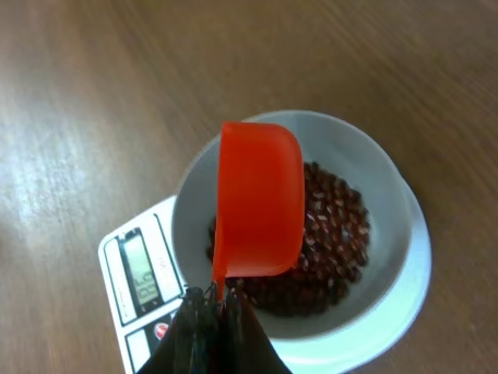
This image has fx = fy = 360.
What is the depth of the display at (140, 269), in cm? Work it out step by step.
Actual span ≈ 4.9 cm
Edge pixels: (131, 239), (149, 300)
Apparent span = sqrt((149 - 131)^2 + (300 - 239)^2) = 64 px
Distance = focal length * actual span / apparent span = 360 * 4.9 / 64 = 27.6 cm
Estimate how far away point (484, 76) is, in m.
0.26
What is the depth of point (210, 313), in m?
0.08
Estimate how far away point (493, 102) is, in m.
0.25
